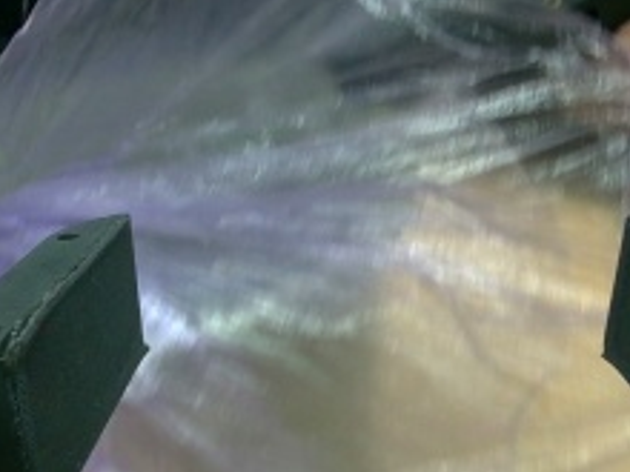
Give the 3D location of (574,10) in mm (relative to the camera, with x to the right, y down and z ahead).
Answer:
(73, -63, 173)

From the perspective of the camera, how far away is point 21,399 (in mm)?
67

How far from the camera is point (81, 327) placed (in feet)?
0.269

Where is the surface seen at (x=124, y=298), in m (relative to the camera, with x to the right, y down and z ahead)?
(-0.030, 0.010, 0.098)

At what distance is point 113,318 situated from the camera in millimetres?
94

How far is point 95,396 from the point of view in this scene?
0.288ft

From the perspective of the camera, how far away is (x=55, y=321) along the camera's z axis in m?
0.074

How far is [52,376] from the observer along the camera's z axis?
0.242 feet

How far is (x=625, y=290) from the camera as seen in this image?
0.096 m

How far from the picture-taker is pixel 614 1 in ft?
0.565

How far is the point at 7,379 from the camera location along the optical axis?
0.213 feet
